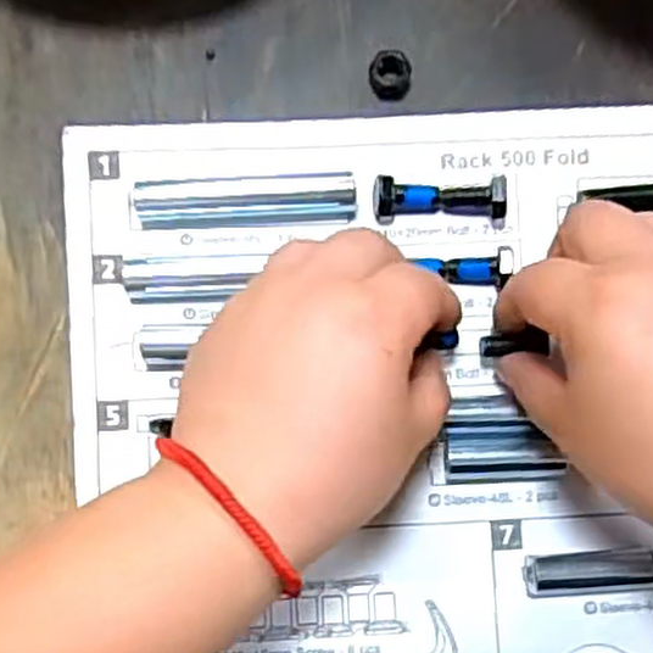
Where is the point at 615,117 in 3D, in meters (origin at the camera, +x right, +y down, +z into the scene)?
(0.123, -0.086, 0.394)

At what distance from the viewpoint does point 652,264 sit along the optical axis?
28.3 centimetres

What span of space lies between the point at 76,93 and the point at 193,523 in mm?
218

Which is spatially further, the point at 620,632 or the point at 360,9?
the point at 360,9

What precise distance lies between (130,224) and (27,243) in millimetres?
45

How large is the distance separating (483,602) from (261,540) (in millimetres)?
129

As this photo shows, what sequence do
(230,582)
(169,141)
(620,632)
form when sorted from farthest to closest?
(169,141) > (620,632) > (230,582)

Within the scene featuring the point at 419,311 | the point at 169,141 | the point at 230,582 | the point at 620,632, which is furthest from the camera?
the point at 169,141

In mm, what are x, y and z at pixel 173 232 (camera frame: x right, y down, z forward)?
(-62, -36, 378)

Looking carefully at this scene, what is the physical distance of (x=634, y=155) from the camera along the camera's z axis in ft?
1.274

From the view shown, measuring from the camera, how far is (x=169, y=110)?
1.295 feet

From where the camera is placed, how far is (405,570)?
1.141ft

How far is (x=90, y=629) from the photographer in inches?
9.77

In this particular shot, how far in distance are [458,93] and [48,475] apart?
23.4 cm

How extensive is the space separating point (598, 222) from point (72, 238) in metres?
0.205

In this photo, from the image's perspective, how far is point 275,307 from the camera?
28.4 centimetres

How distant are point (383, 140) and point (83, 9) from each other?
0.139 m

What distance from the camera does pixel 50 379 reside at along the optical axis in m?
0.367

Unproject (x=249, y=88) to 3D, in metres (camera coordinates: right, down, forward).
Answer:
(-0.032, -0.097, 0.396)

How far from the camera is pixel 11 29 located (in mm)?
404

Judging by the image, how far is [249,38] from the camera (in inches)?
15.83

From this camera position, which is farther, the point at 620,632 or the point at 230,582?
the point at 620,632
